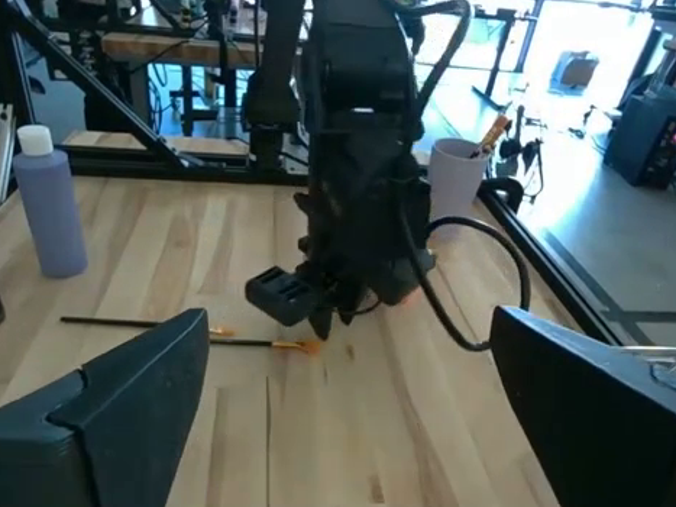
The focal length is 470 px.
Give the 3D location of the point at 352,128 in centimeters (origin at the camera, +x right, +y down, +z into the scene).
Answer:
(1.0, -8.6, 32.4)

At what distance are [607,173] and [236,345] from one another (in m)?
3.585

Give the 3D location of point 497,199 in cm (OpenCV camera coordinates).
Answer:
(26.1, -9.0, 78.3)

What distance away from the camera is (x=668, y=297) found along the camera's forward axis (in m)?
2.152

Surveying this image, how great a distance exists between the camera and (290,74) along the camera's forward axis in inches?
24.88

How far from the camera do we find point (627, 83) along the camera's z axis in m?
3.797

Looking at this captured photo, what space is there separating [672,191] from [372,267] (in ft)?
11.928

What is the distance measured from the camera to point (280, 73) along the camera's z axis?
62.8cm

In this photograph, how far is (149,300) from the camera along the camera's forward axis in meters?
0.498

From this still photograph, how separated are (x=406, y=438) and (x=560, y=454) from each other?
0.334 metres

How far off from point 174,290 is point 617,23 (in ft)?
16.356

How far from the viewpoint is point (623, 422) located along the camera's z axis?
0.235ft

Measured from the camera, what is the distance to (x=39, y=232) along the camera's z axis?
476 mm

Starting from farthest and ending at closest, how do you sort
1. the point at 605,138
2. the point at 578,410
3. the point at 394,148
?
1. the point at 605,138
2. the point at 394,148
3. the point at 578,410

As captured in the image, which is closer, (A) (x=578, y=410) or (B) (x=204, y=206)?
(A) (x=578, y=410)

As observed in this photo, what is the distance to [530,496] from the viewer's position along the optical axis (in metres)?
0.369

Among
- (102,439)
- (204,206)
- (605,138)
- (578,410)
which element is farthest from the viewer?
(605,138)

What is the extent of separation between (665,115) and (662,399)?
3.658m

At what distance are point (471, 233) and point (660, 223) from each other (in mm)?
2660

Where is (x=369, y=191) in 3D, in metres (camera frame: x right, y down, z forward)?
(0.019, -0.038, 0.293)

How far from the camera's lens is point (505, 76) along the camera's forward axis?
448.8cm

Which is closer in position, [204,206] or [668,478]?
[668,478]

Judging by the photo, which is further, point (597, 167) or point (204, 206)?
point (597, 167)
